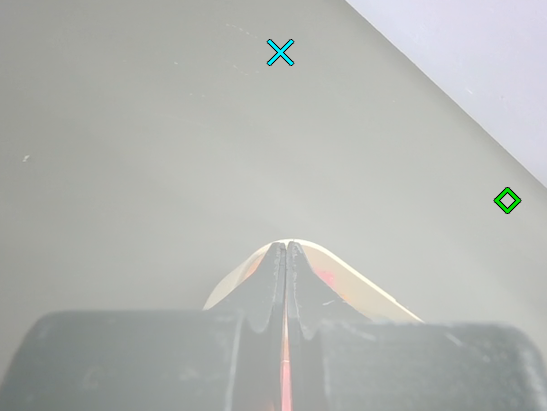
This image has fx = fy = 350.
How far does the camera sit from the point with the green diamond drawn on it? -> About 425 millimeters.
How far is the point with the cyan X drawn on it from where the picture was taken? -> About 305 millimeters.
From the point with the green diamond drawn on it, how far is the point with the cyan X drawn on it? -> About 333 millimeters.
